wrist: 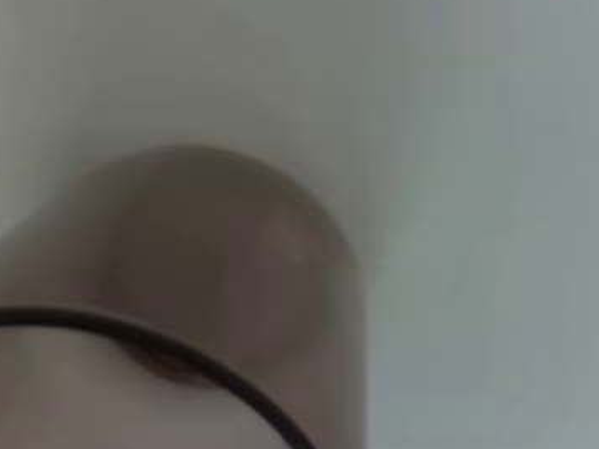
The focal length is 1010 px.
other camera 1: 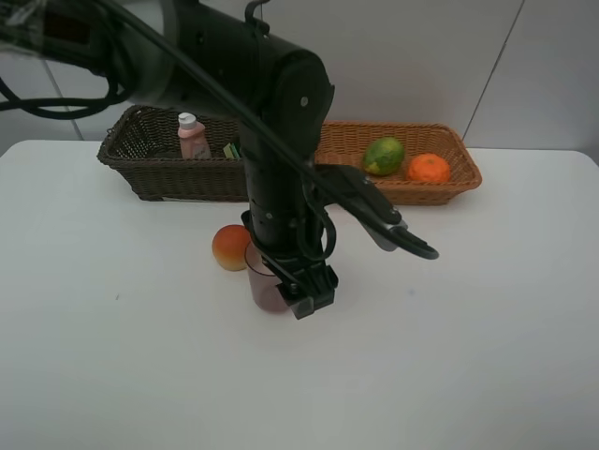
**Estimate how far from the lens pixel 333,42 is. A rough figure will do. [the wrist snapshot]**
It's about 8 inches away.

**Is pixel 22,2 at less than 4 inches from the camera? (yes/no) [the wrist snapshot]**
No

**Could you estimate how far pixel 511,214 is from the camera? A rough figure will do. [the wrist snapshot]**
About 8 inches.

